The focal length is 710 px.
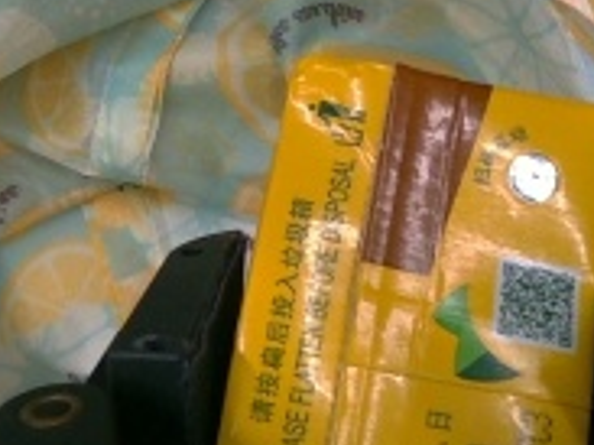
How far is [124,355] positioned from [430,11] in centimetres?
13.7

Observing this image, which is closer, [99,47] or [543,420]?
[543,420]

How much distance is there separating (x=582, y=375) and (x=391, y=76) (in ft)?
0.111

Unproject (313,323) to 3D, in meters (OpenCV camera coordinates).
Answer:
(0.002, 0.009, 0.064)

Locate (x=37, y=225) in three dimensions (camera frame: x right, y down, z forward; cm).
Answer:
(-6.4, 0.1, 17.7)

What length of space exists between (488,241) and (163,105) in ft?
0.382

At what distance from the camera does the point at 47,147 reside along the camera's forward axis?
168 mm

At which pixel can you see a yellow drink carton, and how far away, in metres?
(433, 332), 0.064 metres

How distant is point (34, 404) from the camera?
6.6 cm

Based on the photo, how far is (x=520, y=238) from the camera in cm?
6.7

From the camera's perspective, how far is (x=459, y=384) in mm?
63

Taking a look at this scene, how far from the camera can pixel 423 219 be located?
67 millimetres

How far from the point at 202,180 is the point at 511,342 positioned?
0.123 metres

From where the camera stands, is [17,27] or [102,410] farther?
[17,27]

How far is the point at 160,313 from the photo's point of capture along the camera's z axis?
7.7 centimetres

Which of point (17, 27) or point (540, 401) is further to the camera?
point (17, 27)

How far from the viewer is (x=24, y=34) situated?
0.146 meters

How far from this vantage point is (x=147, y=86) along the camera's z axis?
165 mm
